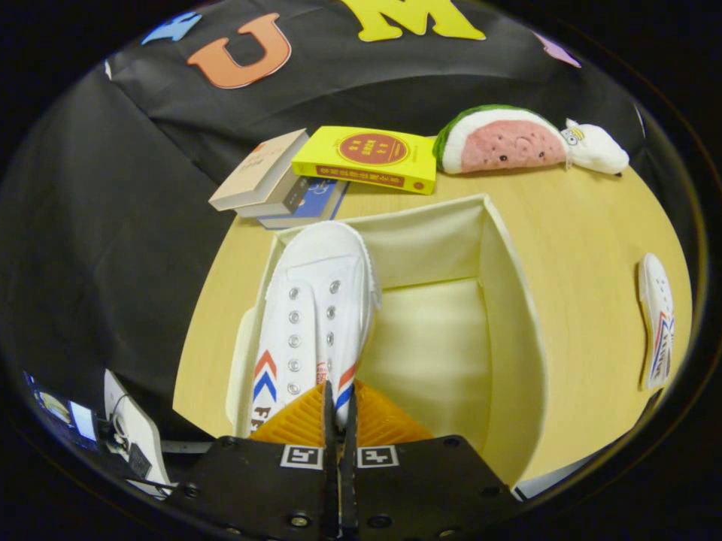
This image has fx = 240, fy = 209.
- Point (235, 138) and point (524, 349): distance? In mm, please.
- 919 millimetres.
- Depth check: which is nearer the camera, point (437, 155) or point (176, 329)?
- Point (437, 155).
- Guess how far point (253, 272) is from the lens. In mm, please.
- 442 millimetres.
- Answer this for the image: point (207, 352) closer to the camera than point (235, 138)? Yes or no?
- Yes.
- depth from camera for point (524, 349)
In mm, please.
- 125 millimetres.
